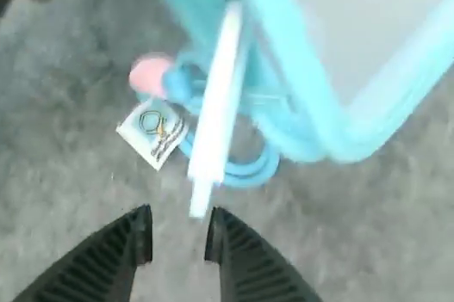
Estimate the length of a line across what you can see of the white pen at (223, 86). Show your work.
Real span ≈ 6.2 cm
Edge pixels: (195, 217), (242, 4)
Apparent span = √((242 − 195)² + (217 − 4)²) = 218 px
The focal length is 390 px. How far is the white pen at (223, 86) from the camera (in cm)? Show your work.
Depth = focal length × real span / apparent span = 390 × 6.2 / 218 = 11.1 cm
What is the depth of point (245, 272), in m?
0.100
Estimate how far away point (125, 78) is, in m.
0.198
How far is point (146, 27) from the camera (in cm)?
19.3
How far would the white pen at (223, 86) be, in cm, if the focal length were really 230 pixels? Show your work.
Depth = focal length × real span / apparent span = 230 × 6.2 / 218 = 6.5 cm
